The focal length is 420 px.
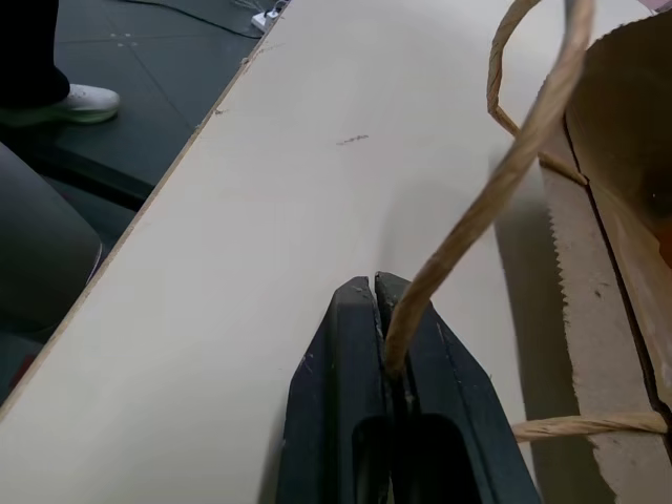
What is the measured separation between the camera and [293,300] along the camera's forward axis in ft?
0.346

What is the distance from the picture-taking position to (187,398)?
3.35 inches

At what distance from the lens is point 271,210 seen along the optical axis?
12.1 centimetres

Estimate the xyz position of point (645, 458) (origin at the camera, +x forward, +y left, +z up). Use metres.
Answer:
(0.076, -0.059, -0.038)

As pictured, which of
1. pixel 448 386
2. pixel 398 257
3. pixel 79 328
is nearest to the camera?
pixel 448 386

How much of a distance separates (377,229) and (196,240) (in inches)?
2.14

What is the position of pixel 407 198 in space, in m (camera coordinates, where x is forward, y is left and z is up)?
(0.142, -0.027, 0.018)

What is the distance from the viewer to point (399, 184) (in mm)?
145

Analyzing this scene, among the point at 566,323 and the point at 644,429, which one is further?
the point at 566,323

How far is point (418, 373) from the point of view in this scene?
6.4 centimetres

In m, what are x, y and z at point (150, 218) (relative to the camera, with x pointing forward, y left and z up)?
(0.106, 0.046, 0.008)

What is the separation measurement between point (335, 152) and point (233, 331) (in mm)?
77

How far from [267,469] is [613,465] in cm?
6.6

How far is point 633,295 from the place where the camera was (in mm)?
97

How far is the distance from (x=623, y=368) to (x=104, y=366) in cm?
11.0

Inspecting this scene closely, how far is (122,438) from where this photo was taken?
0.256ft

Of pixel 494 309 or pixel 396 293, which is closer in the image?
pixel 396 293

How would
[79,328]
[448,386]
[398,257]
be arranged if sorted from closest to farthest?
1. [448,386]
2. [79,328]
3. [398,257]

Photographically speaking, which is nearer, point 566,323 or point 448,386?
point 448,386

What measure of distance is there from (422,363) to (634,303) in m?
0.065

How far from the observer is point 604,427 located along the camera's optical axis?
0.081 meters

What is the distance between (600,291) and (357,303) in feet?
0.230

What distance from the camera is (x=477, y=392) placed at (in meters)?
0.063
